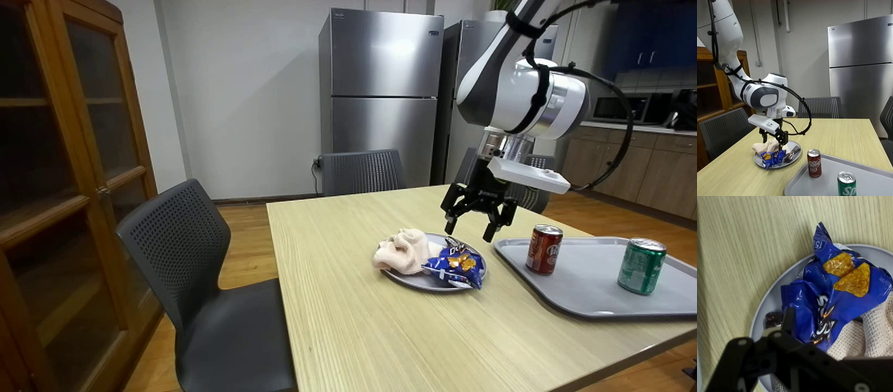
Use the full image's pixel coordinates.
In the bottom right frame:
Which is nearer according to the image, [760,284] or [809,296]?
[809,296]

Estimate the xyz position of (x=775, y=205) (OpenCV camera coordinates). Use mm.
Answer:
(-21, -98, 222)

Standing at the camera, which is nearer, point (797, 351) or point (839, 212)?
point (797, 351)

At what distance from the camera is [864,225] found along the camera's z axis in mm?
246

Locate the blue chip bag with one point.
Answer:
(840,301)

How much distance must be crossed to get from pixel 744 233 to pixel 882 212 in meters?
0.173

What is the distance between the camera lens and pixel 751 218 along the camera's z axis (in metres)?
0.222

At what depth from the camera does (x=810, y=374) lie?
0.281ft

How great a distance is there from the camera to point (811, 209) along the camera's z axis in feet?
0.751

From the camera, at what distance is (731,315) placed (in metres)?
0.253

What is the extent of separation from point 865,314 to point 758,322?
5.34 inches

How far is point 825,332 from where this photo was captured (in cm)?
21.8

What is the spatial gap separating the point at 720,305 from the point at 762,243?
90 mm

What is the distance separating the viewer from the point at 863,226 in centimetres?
24.6

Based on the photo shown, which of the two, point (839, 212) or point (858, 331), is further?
point (858, 331)

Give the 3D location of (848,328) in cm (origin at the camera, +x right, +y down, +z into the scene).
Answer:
(7.3, 4.8, 26.8)

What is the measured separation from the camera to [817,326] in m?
0.212

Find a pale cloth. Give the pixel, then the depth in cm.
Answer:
(886, 332), 24.1 cm

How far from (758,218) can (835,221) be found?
91mm
